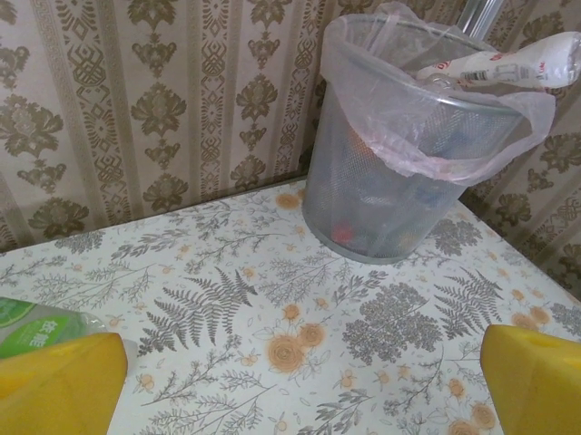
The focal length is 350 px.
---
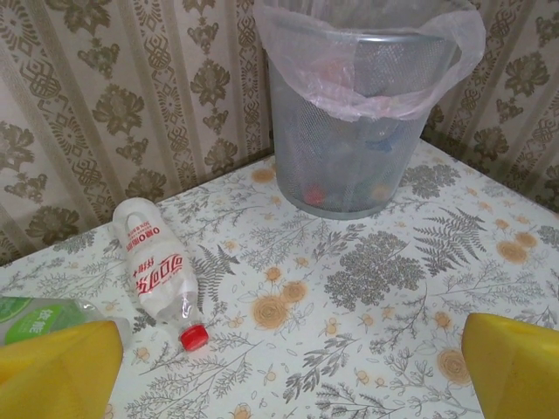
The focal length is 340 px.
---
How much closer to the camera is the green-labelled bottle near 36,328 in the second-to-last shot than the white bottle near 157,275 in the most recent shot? 8.4 cm
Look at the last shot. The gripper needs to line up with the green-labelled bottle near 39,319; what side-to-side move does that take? 25.5 cm left
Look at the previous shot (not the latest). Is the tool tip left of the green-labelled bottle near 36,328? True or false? False
